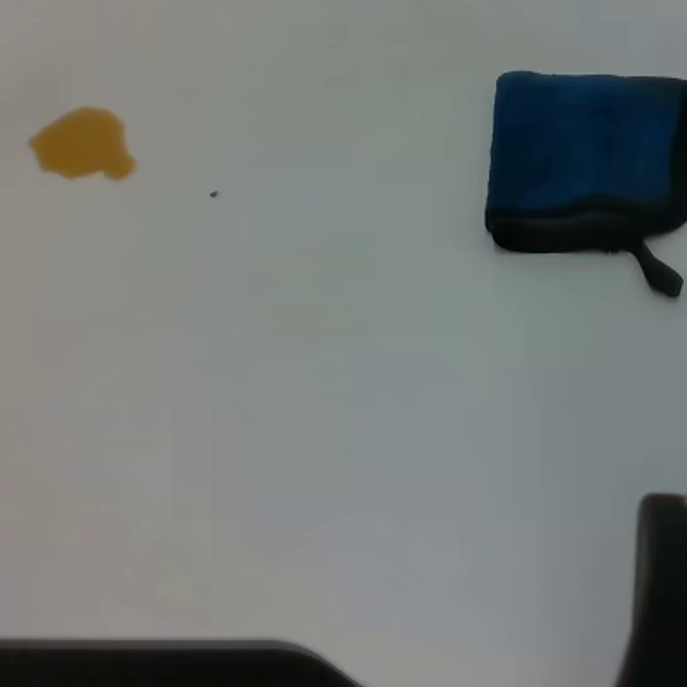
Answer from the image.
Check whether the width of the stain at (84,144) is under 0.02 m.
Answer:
No.
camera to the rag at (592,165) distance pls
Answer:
0.565 m.
